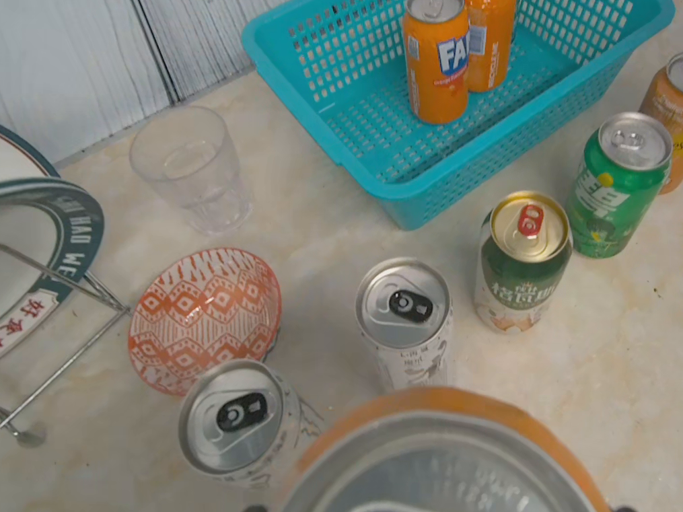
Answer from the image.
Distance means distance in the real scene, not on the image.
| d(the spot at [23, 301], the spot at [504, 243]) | 0.374 m |
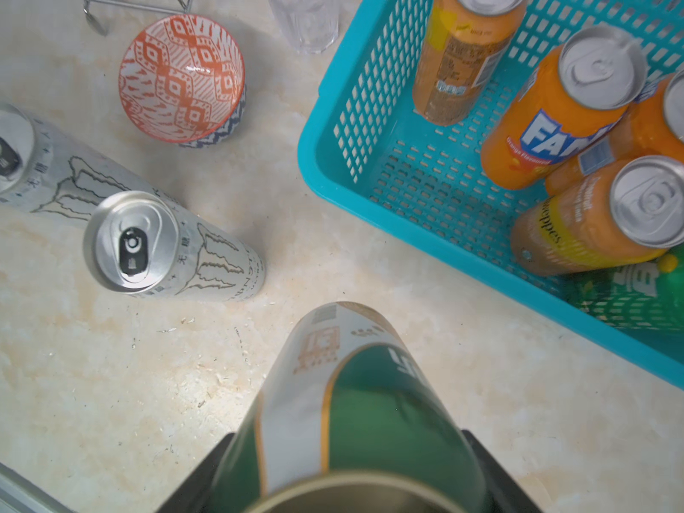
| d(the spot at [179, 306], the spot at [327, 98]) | 0.238 m |
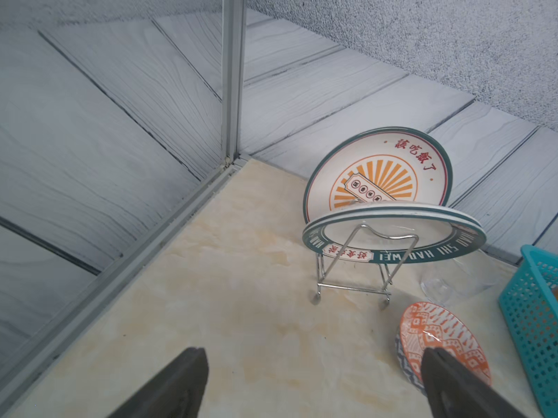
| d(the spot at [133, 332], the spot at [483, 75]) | 0.591 m |
